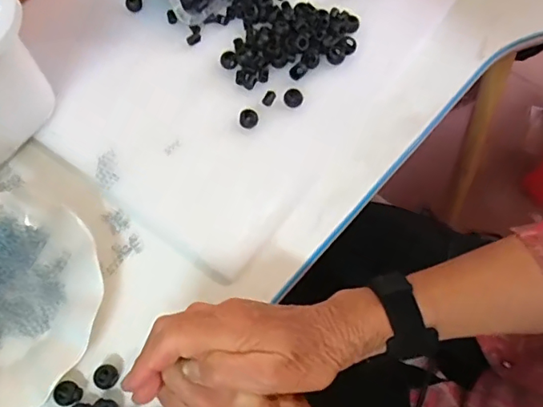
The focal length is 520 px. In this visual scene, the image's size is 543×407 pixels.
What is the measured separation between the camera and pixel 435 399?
0.484 metres

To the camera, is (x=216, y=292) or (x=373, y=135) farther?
(x=373, y=135)

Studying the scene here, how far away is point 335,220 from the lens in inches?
17.88

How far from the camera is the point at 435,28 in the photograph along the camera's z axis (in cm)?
53.7

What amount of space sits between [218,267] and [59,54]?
0.294m

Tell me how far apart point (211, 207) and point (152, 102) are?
0.406 ft

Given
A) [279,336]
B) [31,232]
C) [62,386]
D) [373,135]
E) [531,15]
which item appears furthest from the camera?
[531,15]

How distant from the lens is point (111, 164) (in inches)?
18.72

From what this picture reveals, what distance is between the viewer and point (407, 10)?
0.542 m

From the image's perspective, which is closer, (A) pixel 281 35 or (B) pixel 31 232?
(B) pixel 31 232

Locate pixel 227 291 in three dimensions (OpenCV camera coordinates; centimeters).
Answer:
(-3.5, 7.1, 42.6)

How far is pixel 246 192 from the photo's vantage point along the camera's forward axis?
458 mm

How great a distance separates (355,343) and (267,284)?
105 mm

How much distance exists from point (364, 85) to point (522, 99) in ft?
3.221

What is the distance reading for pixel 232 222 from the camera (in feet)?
1.466

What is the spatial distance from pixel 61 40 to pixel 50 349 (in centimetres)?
32.8

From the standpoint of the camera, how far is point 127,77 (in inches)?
20.30

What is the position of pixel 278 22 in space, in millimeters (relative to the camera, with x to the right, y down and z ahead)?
(7, -179, 518)

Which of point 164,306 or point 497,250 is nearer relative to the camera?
point 497,250

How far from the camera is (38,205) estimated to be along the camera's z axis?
44.2 centimetres

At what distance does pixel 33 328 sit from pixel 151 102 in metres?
0.225

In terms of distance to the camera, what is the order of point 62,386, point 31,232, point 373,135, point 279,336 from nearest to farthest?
point 279,336 < point 62,386 < point 31,232 < point 373,135

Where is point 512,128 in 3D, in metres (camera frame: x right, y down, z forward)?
(0.579, -0.180, 1.256)
